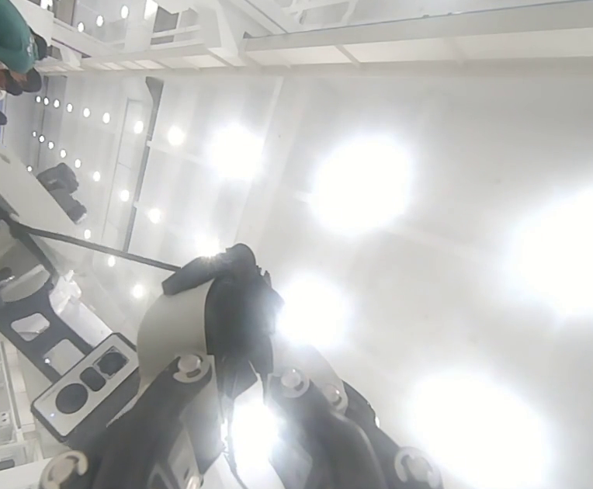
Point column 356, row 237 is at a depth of 3165 millimetres.
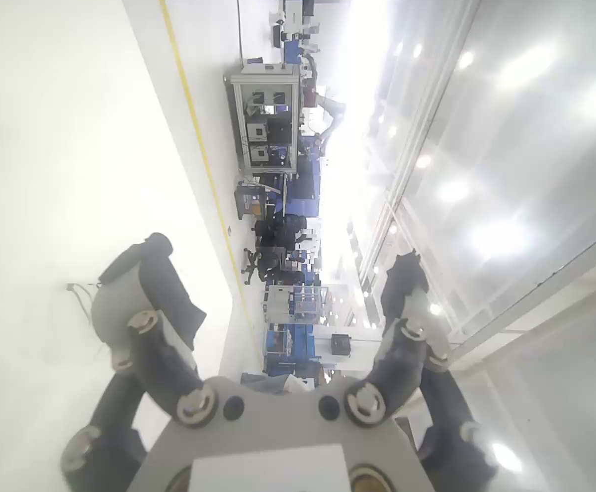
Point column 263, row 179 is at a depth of 3879 millimetres.
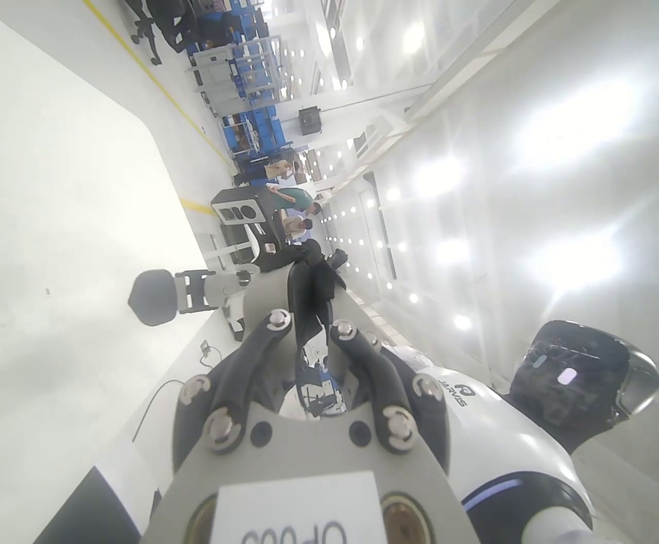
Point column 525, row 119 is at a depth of 2161 millimetres.
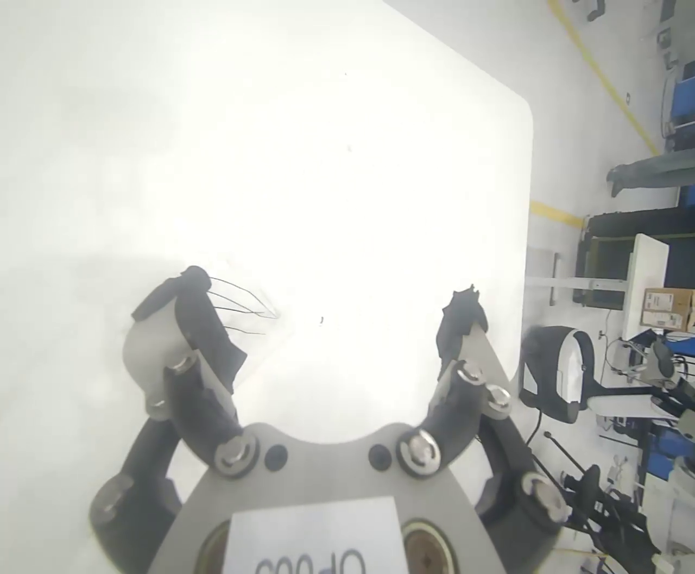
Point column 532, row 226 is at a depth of 1908 millimetres.
